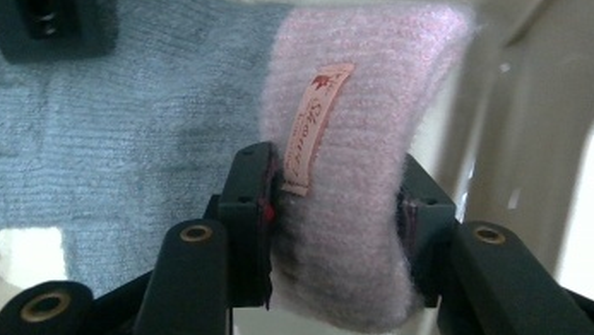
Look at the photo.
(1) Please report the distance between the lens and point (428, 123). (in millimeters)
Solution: The depth is 151 mm.
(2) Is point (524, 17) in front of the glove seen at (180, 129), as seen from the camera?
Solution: No
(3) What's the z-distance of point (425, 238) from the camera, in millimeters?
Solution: Looks like 76 mm.
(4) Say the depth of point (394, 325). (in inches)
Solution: 3.2 in.
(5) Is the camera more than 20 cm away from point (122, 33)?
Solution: No
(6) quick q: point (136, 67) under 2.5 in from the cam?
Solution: No
